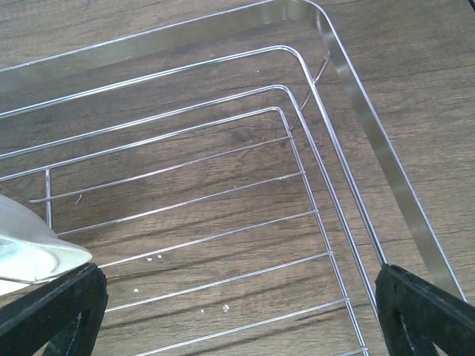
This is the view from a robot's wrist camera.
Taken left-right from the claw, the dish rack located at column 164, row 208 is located 6 centimetres to the left.
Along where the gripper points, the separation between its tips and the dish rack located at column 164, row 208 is 13 centimetres.
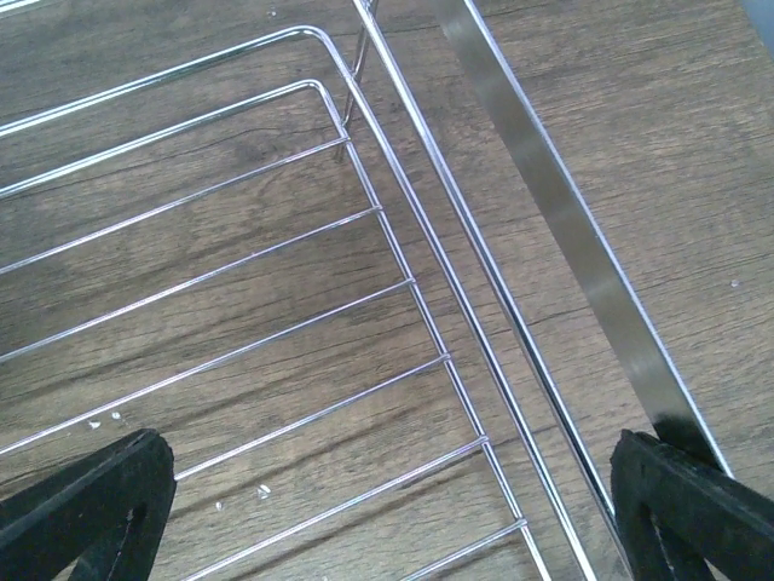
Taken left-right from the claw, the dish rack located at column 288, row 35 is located 4 centimetres to the left.
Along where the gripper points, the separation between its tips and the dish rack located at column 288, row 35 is 11 centimetres.
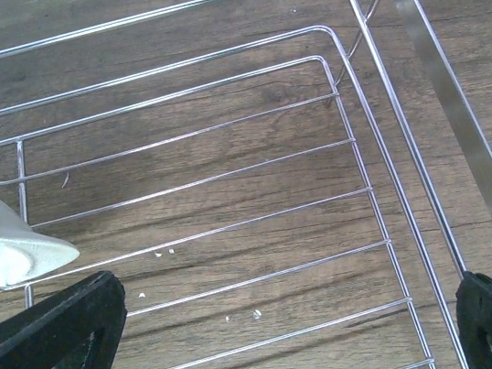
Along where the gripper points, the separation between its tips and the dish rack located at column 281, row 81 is 18 centimetres.
